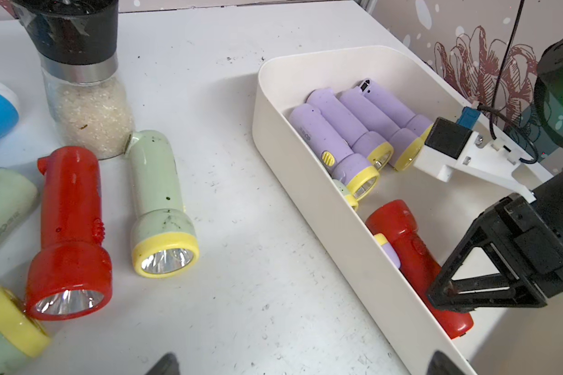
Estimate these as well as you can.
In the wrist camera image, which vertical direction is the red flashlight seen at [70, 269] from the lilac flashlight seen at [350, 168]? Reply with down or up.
Down.
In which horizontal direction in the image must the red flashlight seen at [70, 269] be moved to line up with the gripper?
Right.
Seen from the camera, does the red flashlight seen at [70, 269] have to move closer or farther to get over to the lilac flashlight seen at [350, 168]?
Farther.
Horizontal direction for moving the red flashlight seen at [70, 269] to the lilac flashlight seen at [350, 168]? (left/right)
Right.
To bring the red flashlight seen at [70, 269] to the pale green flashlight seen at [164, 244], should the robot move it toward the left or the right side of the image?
Right.
